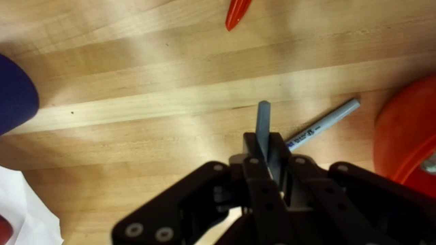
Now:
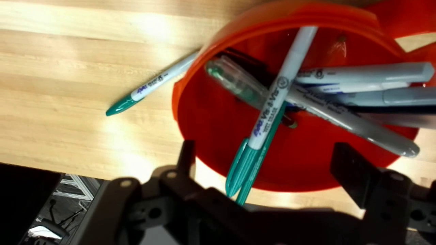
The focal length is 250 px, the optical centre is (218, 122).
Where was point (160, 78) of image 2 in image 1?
[310, 132]
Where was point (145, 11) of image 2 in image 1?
[298, 70]
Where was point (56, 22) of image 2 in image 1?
[203, 99]
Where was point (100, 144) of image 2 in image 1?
hidden
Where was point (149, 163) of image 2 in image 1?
hidden
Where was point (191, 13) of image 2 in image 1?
[346, 60]
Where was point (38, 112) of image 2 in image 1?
hidden
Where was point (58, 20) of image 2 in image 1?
[206, 97]
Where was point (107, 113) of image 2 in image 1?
hidden
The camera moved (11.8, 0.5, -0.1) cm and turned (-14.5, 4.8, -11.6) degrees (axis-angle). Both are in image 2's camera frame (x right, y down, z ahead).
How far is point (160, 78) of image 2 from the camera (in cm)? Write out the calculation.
In image 1: (310, 132)
Lens distortion: small
Corrected for the turn = (310, 132) rotated by (14.5, -4.8, 11.6) degrees = (290, 85)
Shift in x = 290 - 160 = 130 px
Pixels from centre = 290 - 218 = 72 px
Depth = (focal length * move right - pixels from centre * move ahead) / shift = (250 * 11.8 - 72 * (-0.1)) / 130 = (2950 - (-7.2)) / 130 = 2957.2 / 130 = 22.7 cm
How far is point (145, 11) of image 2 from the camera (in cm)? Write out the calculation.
In image 1: (298, 70)
Lens distortion: small
Corrected for the turn = (298, 70) rotated by (14.5, -4.8, 11.6) degrees = (297, 18)
Shift in x = 297 - 145 = 152 px
Pixels from centre = 297 - 218 = 79 px
Depth = (focal length * move right - pixels from centre * move ahead) / shift = (250 * 11.8 - 79 * (-0.1)) / 152 = (2950 - (-7.9)) / 152 = 2957.9 / 152 = 19.5 cm
